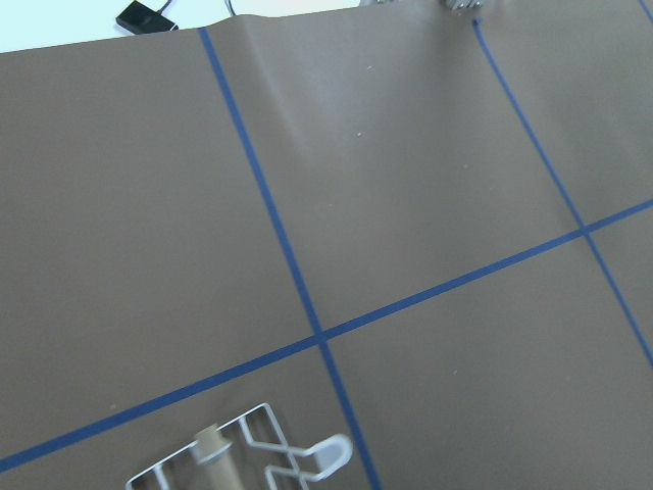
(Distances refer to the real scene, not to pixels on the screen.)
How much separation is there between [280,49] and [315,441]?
1.522ft

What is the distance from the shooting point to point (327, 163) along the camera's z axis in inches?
22.30

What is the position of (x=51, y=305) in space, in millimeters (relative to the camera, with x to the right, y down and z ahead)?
(-253, 54, 436)

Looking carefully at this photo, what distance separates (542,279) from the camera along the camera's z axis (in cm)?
59.8

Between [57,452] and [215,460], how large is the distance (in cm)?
21.3

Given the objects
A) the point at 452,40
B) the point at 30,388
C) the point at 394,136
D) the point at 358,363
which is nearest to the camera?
the point at 30,388

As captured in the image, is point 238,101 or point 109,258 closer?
point 109,258

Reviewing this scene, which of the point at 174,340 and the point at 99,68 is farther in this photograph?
the point at 99,68

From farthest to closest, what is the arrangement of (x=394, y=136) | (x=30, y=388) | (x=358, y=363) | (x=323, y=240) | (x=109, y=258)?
(x=394, y=136)
(x=323, y=240)
(x=358, y=363)
(x=109, y=258)
(x=30, y=388)

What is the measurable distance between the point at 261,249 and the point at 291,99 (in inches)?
7.87

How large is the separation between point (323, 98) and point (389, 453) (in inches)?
16.44

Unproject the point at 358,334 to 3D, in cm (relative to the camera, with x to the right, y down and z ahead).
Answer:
(3.4, 9.4, 50.8)

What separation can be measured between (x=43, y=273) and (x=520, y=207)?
558 millimetres

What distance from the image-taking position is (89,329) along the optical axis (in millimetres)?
438

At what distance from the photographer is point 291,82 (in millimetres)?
590

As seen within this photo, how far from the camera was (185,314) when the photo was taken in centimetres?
46.5

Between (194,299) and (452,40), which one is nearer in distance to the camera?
(194,299)

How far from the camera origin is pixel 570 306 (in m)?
0.596

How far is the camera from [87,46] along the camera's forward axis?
0.531 metres

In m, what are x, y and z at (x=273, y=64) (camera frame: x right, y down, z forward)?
(-0.066, -0.227, 0.591)

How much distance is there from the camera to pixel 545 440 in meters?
0.528

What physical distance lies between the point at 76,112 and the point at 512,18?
2.132 ft

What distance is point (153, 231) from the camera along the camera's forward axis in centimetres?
48.4
